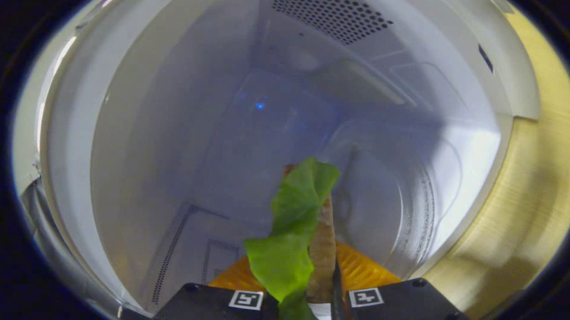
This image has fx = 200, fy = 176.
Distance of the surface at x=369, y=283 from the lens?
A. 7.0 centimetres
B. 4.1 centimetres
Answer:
A
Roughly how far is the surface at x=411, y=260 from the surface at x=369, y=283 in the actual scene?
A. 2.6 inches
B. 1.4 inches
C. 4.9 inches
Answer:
A
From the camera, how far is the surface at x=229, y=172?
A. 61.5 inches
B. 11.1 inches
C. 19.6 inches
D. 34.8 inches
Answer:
B
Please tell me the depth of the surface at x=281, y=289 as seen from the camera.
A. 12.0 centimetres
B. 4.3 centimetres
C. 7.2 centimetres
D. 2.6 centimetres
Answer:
C
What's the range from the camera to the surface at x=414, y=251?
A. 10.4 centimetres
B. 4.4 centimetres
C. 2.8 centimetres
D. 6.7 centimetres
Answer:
A
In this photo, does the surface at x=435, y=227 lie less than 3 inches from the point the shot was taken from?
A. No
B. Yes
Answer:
A
